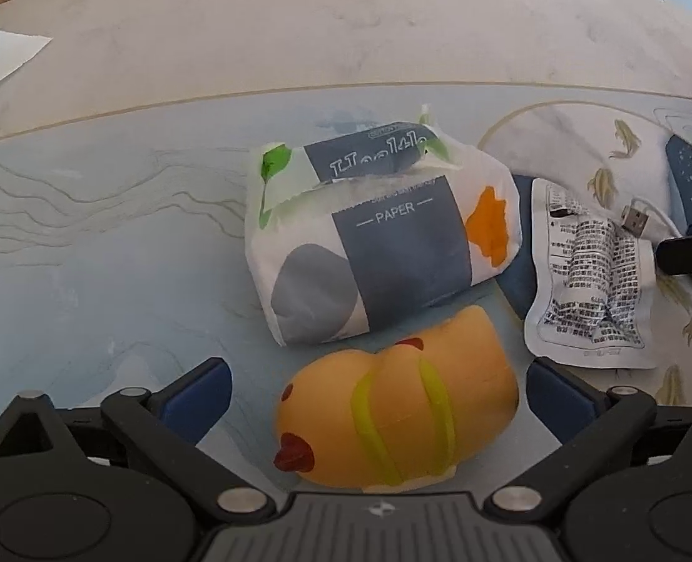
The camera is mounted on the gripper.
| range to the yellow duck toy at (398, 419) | 4.8 in. |
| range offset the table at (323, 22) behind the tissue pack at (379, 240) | 6.5 in. |
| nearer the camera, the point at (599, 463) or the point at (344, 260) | The point at (599, 463). |
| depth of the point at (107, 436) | 3.4 in. |
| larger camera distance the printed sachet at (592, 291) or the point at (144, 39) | The point at (144, 39). |
